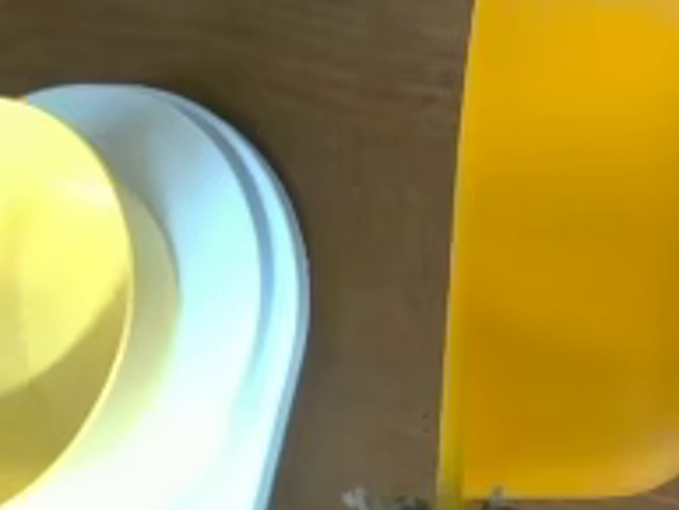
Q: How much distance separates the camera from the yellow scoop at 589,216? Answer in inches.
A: approx. 3.9 in
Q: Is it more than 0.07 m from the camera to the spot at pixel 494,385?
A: yes
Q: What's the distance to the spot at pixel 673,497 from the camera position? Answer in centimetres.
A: approx. 32.8 cm
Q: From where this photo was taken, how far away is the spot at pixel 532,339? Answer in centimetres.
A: approx. 10.0 cm
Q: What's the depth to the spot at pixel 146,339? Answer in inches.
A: approx. 12.6 in
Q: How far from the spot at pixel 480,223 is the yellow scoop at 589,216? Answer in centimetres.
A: approx. 1.0 cm
